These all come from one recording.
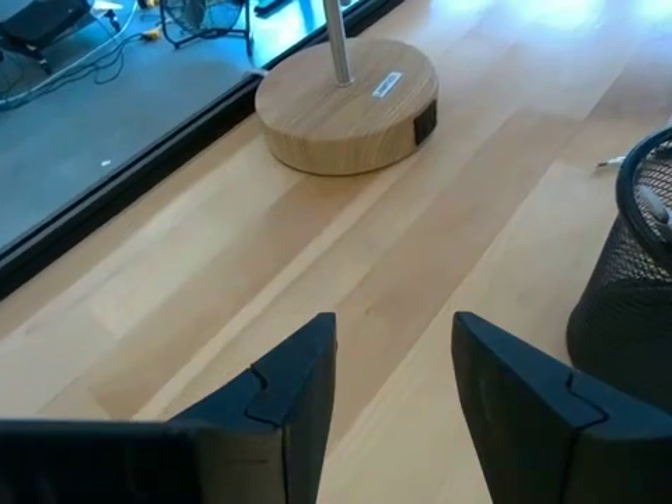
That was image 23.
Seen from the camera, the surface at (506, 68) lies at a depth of 39.0 centimetres.
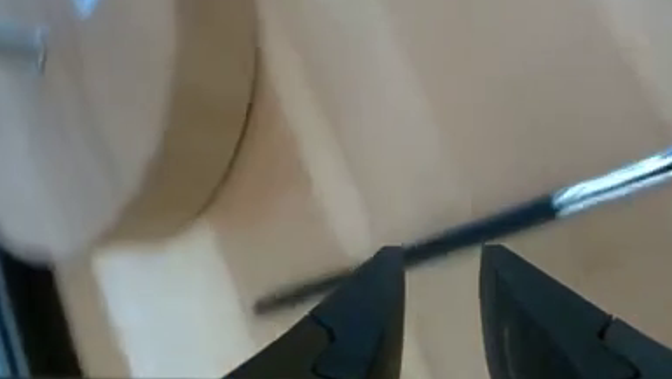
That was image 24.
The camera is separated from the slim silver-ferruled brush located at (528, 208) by 14.0 centimetres.
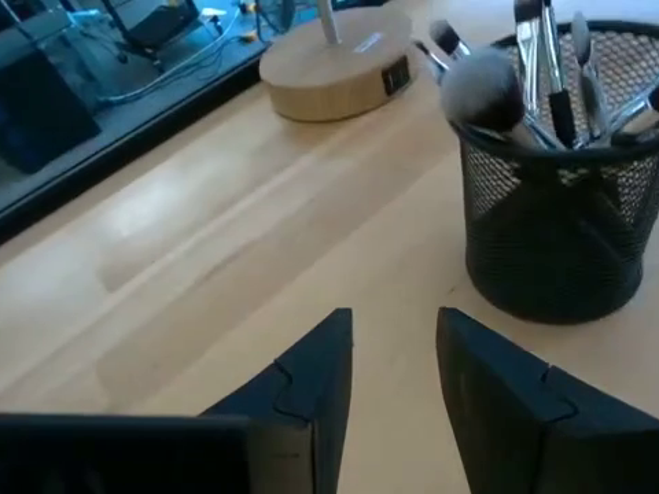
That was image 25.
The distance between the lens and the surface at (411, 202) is 28.5 centimetres.
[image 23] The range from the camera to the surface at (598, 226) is 26.9 centimetres.
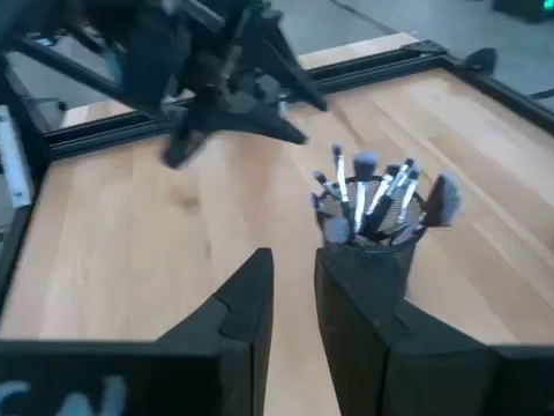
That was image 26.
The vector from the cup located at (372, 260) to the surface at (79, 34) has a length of 25.9 centimetres.
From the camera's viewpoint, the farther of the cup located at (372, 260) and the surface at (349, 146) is the surface at (349, 146).
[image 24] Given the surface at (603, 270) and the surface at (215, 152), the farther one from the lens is the surface at (215, 152).
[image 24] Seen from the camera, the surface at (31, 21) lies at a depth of 20.5 centimetres.
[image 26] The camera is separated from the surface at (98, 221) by 48.9 centimetres.
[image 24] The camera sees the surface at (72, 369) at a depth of 25.7 centimetres.
